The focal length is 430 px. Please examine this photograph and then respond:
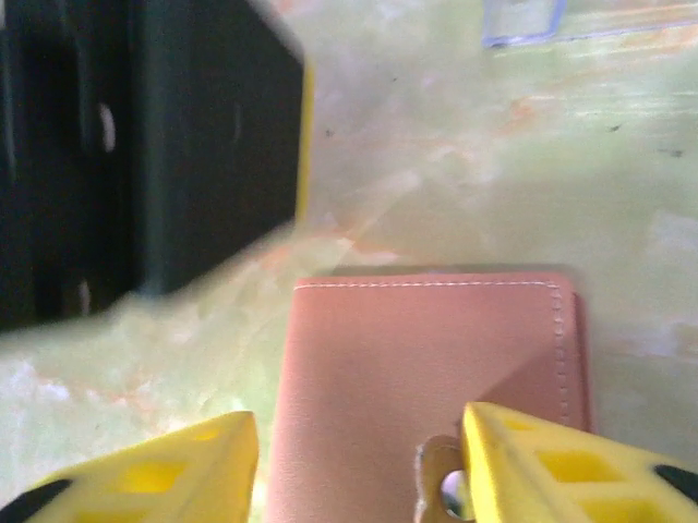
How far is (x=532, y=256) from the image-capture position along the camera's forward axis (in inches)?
4.59

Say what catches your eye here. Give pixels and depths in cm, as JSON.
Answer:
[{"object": "card holder", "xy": [425, 360], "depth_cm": 10.9}]

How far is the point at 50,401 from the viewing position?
6.33 inches

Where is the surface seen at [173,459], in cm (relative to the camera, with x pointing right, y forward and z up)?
(-3.0, 7.1, -3.3)

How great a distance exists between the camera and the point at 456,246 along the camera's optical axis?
0.410 feet

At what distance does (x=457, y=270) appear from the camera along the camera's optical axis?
12.3cm

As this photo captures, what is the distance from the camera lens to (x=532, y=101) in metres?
0.132

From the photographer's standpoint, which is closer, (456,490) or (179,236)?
(179,236)

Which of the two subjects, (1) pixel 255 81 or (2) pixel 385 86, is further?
(2) pixel 385 86

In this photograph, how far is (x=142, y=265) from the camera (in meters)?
0.066

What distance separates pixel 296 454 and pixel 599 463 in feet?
0.237

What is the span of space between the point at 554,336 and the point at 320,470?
6.7 cm

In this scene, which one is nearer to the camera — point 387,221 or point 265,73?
point 265,73

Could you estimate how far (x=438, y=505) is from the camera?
0.085 meters

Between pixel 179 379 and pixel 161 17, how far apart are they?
11.6 cm

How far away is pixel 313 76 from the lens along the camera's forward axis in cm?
16.9

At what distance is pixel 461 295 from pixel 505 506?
5.3cm

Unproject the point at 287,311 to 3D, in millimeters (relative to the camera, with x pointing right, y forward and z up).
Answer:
(-21, 138, -16)
